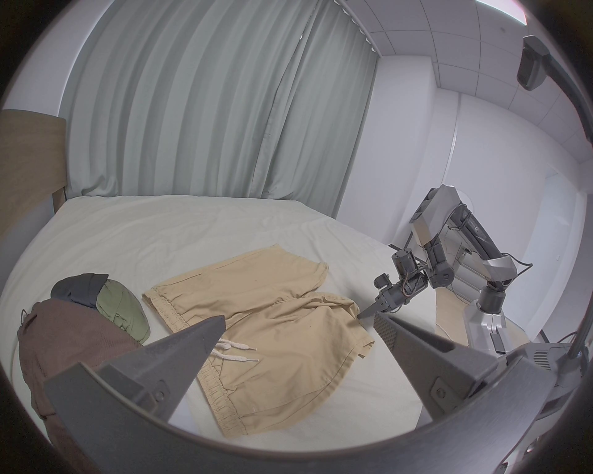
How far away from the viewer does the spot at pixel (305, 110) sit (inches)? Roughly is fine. 49 in
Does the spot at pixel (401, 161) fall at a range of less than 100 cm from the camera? no
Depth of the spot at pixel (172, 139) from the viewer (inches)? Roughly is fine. 30 in
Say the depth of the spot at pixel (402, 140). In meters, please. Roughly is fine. 1.70 m
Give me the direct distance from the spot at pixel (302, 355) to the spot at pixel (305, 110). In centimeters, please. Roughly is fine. 172 cm
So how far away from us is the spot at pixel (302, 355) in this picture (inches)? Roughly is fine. 10 in
